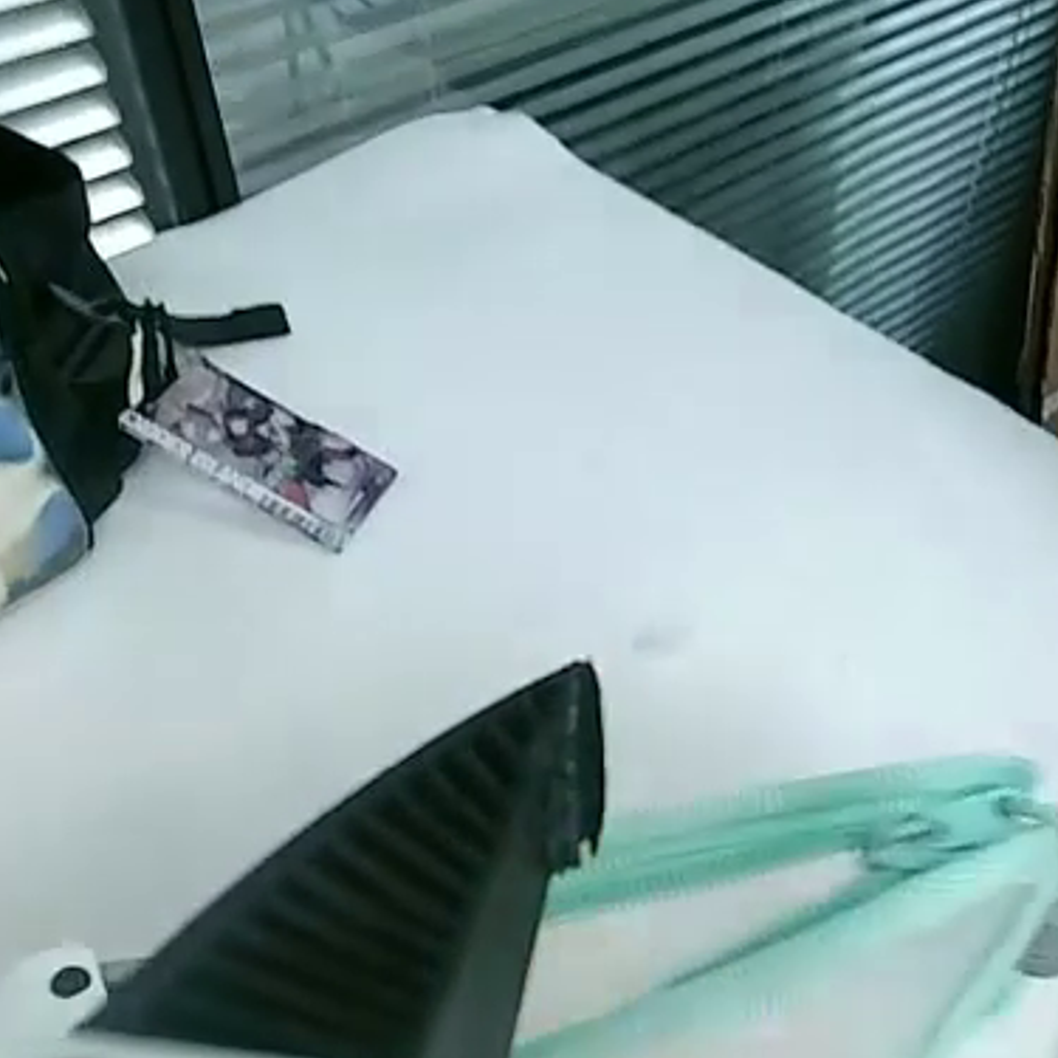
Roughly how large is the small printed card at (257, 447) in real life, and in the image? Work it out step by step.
Physical size ≈ 9.3 cm
Edges: (161, 392), (368, 512)
Apparent size = √((368 − 161)² + (512 − 392)²) = 239 px
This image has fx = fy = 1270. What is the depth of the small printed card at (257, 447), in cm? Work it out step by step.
Depth = focal length × physical size ÷ apparent size = 1270 × 9.3 ÷ 239 = 49.4 cm
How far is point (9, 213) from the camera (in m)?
0.423
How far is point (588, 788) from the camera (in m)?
0.124
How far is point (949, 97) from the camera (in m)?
1.079
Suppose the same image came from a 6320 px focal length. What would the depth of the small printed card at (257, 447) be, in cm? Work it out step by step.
Depth = focal length × physical size ÷ apparent size = 6320 × 9.3 ÷ 239 = 245.9 cm
